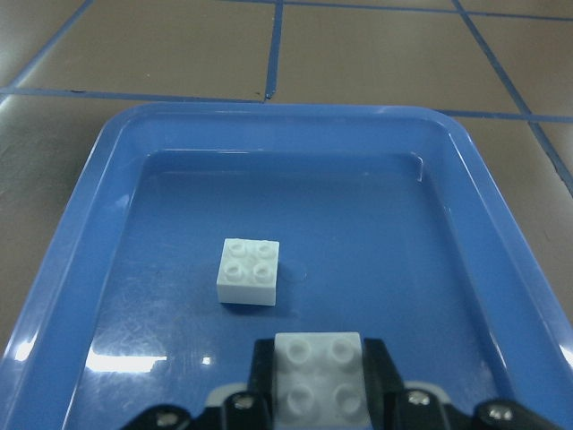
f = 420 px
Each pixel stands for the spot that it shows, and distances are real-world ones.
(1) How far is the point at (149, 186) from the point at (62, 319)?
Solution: 117 millimetres.
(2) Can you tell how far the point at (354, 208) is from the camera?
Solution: 294 millimetres.
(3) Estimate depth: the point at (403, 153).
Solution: 336 millimetres.
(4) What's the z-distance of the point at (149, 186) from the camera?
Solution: 301 millimetres.
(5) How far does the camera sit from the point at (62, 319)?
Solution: 212 millimetres.
